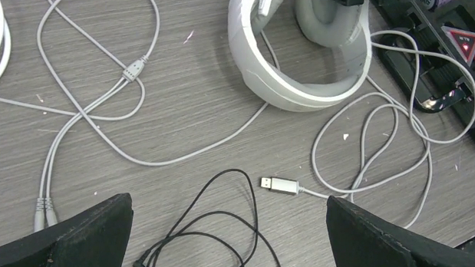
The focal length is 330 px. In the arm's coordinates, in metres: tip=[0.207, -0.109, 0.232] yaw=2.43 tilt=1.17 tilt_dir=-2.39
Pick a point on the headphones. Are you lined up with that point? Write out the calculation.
Headphones: pixel (334, 24)
Where the gripper would land if lowered vertically: (178, 233)
Gap right in the picture ≈ 0.175 m
Gap up in the picture ≈ 0.255 m
Picture right, in the arm's axes = (cos(yaw), sin(yaw)) = (cos(2.43), sin(2.43)) = (-0.757, 0.653)
Picture up, in the arm's axes = (-sin(yaw), cos(yaw)) = (-0.653, -0.757)
Move = gap right × picture right + gap up × picture up = 0.175 × (-0.757, 0.653) + 0.255 × (-0.653, -0.757) = (-0.299, -0.079) m
Goal = tip + move = (0.207, -0.109) + (-0.299, -0.079) = (-0.092, -0.188) m
Length of the move = √((-0.299)² + (-0.079)²) = 0.309 m
Lined up (within 0.02 m)? 0.309 ≥ 0.02, so no
